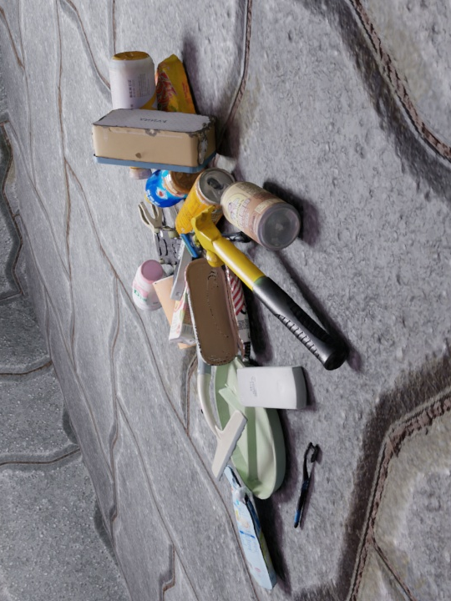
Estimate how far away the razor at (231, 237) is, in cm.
109.9
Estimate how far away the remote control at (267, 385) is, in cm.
104.0
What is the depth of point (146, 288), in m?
1.38
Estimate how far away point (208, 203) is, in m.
1.09
